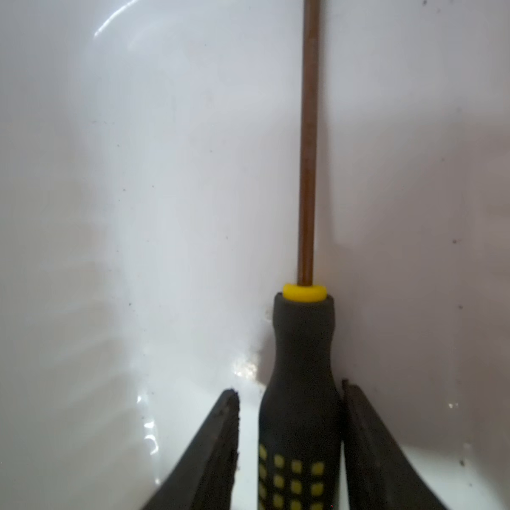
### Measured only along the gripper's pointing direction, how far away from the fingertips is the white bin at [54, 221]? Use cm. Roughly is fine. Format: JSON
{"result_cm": 3}

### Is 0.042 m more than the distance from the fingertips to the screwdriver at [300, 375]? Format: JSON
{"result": true}

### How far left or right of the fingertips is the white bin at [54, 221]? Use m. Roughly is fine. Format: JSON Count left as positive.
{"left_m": 0.08}

